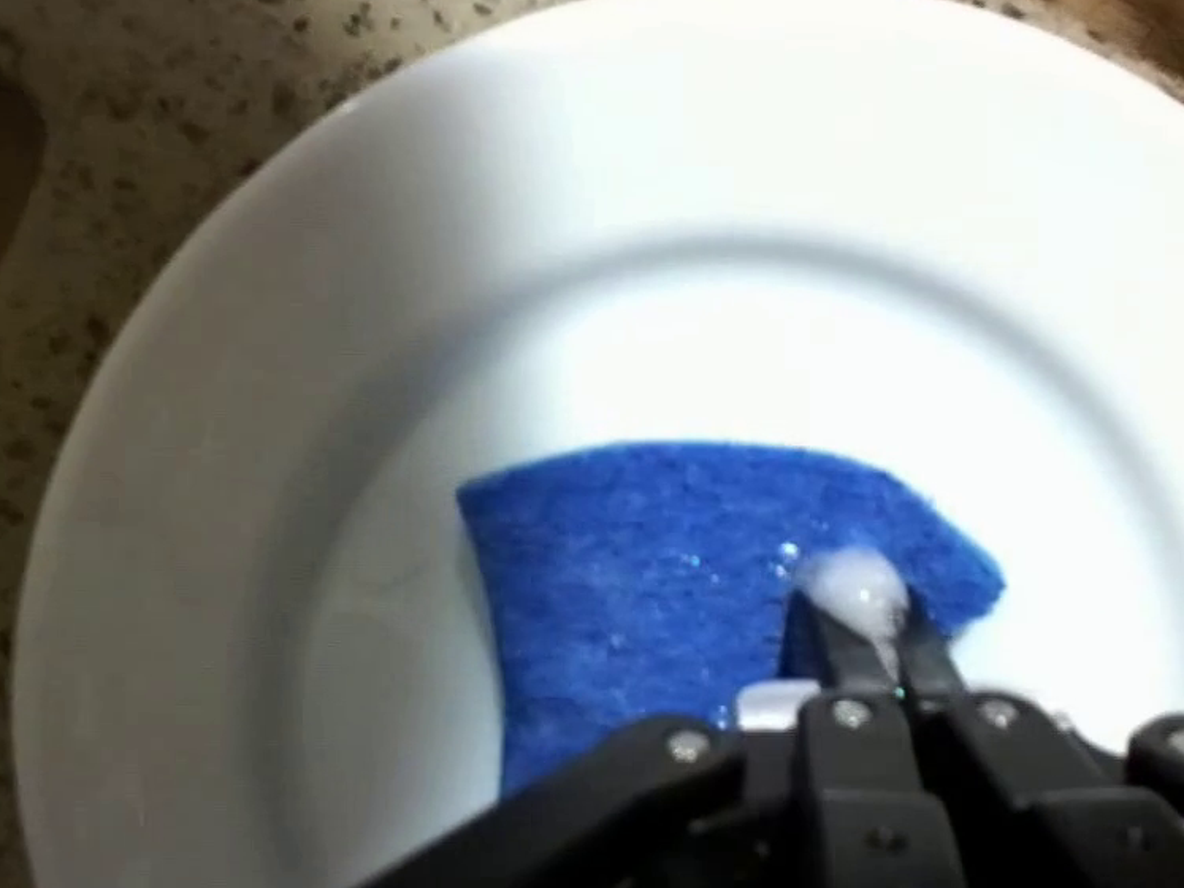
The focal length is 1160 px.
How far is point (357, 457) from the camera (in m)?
0.176
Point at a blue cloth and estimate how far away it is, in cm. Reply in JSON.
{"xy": [633, 598], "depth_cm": 17.3}
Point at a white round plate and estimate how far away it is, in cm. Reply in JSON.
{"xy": [729, 107], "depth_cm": 16.6}
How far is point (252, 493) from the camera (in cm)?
17.2
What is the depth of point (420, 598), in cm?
18.3
